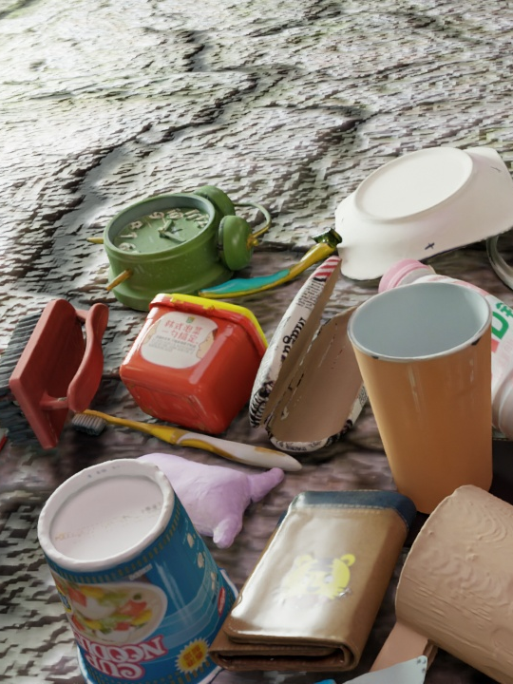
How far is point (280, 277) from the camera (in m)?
0.735
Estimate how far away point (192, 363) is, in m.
0.590
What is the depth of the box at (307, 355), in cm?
61.8
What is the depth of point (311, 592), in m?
0.462
